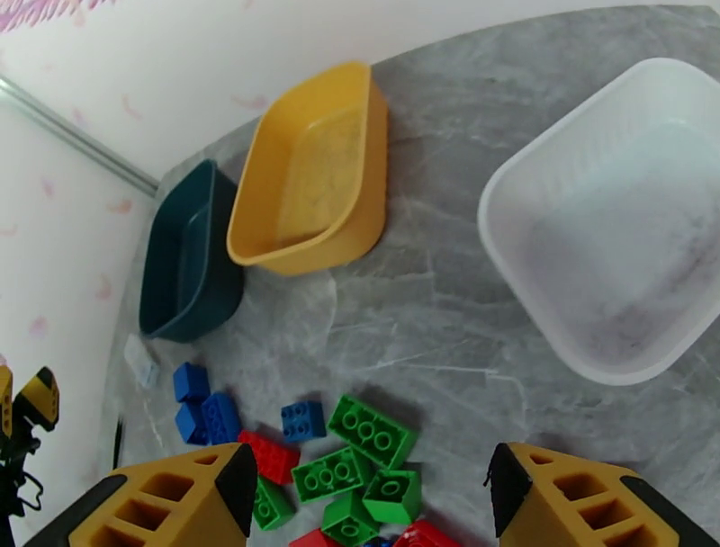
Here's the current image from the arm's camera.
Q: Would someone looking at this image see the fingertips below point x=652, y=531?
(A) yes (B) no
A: B
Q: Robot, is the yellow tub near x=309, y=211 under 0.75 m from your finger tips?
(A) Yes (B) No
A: A
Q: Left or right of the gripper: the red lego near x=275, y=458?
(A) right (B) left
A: B
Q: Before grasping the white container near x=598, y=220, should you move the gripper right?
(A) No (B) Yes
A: B
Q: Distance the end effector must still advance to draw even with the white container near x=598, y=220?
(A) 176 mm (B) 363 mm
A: A
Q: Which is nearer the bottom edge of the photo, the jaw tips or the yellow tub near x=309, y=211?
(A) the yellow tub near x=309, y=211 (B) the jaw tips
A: B
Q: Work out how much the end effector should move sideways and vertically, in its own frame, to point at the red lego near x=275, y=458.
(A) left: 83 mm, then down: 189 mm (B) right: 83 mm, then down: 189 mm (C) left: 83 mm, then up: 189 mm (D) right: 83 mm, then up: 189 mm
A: A
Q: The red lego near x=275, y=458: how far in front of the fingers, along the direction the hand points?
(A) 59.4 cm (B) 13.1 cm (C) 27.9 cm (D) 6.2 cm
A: B
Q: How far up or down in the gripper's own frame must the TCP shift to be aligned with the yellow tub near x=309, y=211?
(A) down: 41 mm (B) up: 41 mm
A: A
